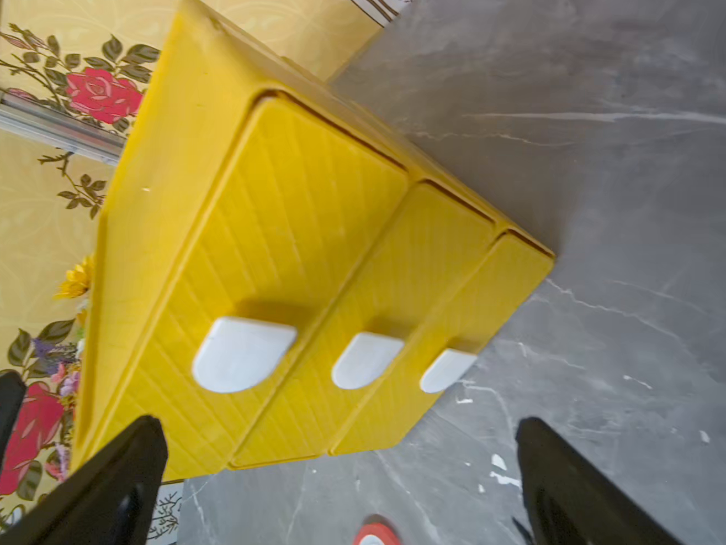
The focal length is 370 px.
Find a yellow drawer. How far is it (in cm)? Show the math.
Pixel: (465, 322)
Edge pixels: (351, 453), (532, 245)
Apparent size = √((532 − 351)² + (453 − 245)²) = 276 px
Real size ≈ 17.8 cm
Distance from the camera = focal length × real size / apparent size = 370 × 17.8 / 276 = 23.9 cm
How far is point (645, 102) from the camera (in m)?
0.229
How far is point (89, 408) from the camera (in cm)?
16.7
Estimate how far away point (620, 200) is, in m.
0.226
